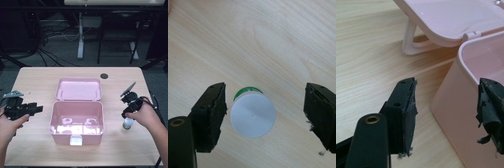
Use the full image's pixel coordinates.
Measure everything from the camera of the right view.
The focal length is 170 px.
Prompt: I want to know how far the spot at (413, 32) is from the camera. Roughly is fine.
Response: 25 centimeters.

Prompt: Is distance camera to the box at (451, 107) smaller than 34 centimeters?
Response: Yes.

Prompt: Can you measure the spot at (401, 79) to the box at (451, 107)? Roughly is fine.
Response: 11 centimeters.

